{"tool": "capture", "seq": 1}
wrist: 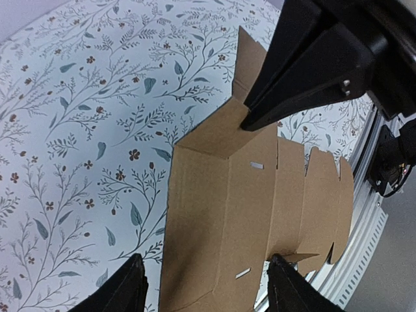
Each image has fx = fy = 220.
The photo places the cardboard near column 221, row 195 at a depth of 15.0 centimetres.
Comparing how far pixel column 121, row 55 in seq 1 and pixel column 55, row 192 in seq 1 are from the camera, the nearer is pixel column 55, row 192 in seq 1.
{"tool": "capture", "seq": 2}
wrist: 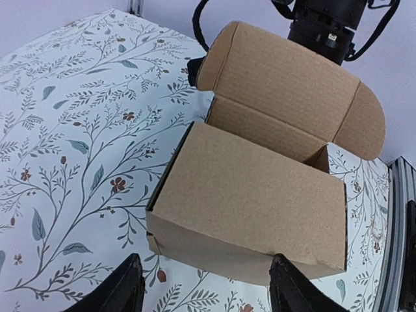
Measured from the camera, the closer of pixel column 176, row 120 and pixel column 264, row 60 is pixel column 264, row 60.
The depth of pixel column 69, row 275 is 14.1 centimetres.
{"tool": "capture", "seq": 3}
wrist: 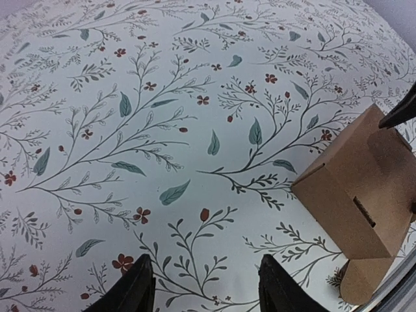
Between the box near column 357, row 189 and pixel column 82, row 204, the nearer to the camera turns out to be the box near column 357, row 189.
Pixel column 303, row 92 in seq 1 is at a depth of 9.0 centimetres.
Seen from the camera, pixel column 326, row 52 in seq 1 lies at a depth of 7.6 centimetres.
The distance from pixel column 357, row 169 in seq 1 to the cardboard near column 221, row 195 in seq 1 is 38.9 centimetres.
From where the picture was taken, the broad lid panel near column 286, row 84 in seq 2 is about 14.8 centimetres away.
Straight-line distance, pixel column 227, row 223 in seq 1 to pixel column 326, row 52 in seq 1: 12.7 centimetres.
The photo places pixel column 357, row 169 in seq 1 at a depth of 38.9 centimetres.
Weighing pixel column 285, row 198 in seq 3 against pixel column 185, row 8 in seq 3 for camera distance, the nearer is pixel column 285, row 198 in seq 3.
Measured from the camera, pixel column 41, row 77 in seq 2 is 26.1 centimetres away.
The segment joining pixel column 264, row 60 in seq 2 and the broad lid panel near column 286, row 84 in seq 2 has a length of 2.4 centimetres.
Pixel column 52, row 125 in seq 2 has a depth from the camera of 21.9 centimetres.
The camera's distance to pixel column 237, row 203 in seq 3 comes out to 19.2 centimetres.
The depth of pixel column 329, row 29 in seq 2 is 14.2 centimetres.
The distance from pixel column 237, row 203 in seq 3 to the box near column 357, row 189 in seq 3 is 10.3 centimetres.
